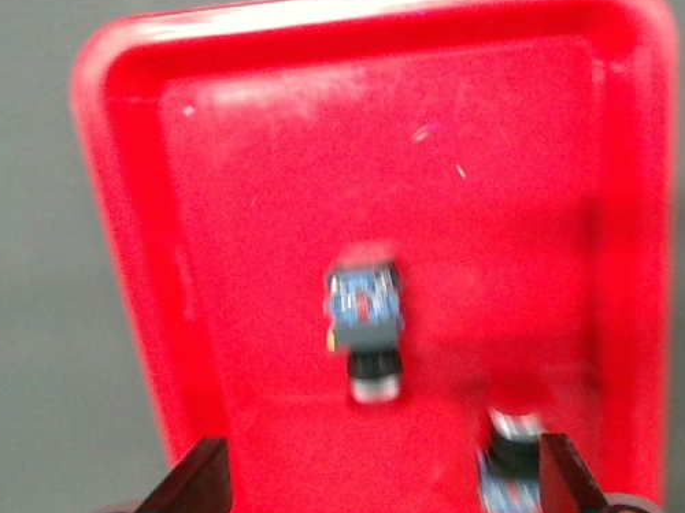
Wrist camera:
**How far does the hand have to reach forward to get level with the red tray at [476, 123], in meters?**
0.112

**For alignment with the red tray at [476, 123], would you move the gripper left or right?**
right

